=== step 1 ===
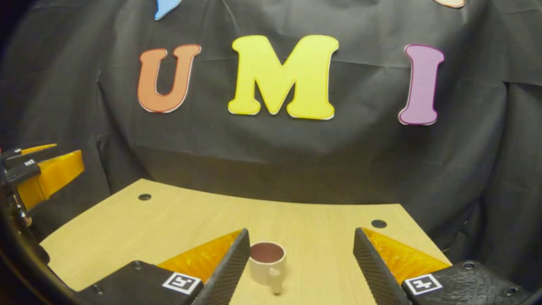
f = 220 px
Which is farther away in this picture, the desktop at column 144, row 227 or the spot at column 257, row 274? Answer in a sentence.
The desktop at column 144, row 227 is the more distant one.

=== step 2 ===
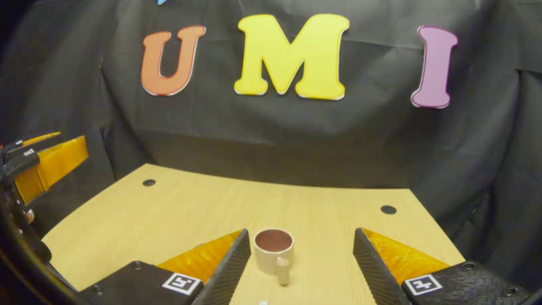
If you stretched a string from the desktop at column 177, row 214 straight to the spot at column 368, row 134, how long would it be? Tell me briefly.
Somewhere around 66.0 cm.

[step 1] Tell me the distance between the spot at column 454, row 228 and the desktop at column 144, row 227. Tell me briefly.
About 117.4 cm, straight-line.

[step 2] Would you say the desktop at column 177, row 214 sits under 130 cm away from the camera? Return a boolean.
true

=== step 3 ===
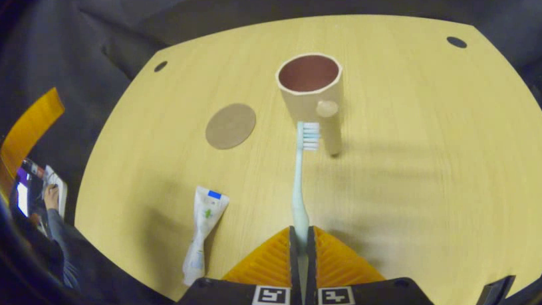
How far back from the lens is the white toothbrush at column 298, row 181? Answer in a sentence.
The depth is 15.2 cm.

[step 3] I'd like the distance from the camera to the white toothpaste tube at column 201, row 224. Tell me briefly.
About 23.3 cm from the camera.

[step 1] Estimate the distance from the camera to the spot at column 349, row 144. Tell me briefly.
65.9 cm from the camera.

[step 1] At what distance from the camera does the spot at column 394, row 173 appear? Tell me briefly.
66.7 cm, roughly.

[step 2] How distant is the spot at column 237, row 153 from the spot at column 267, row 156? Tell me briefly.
Around 11.1 cm, point to point.

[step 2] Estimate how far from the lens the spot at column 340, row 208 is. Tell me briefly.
About 62.4 cm from the camera.

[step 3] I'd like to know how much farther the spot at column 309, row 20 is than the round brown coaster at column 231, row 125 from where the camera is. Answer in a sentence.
That's about 12.8 cm.

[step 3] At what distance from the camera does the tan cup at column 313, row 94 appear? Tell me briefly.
Around 20.4 cm.

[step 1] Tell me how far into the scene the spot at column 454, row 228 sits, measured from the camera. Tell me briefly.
Depth: 61.3 cm.

